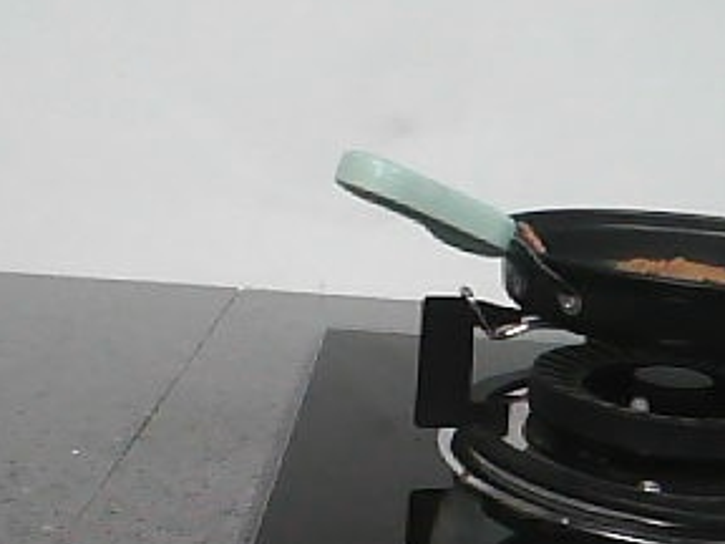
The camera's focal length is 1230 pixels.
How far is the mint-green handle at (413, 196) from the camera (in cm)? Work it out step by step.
Actual size ≈ 6.1 cm
Endpoints: (340, 160), (507, 243)
Size in pixels = √((507 − 340)² + (243 − 160)²) = 186 px
Depth = focal length × actual size / size in pixels = 1230 × 6.1 / 186 = 40.3 cm
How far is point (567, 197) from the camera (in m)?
0.733
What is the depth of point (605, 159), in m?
0.726
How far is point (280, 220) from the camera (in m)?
0.736
